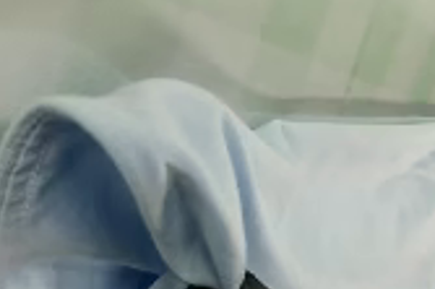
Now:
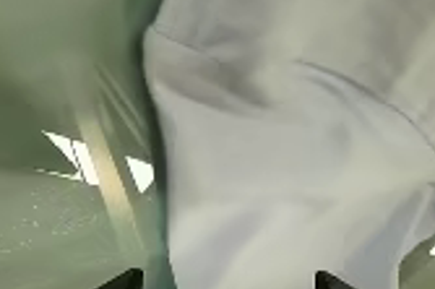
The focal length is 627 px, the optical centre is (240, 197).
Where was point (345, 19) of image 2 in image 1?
out of view
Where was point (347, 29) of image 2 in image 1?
out of view
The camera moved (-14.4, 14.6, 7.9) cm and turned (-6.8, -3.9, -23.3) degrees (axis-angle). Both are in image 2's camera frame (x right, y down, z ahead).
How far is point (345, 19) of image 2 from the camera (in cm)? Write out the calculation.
In image 1: out of view, so can't triangulate
Depth by eye ≈ 18.9 cm
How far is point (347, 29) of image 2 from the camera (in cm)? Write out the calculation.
In image 1: out of view, so can't triangulate
Depth by eye ≈ 19.3 cm
